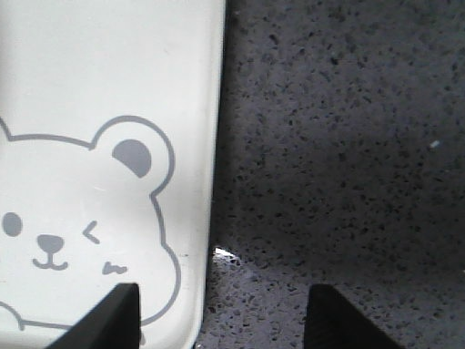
(1) The distance from the gripper fingertips to the tray at (75,172) is what?
Solution: 10.2 centimetres.
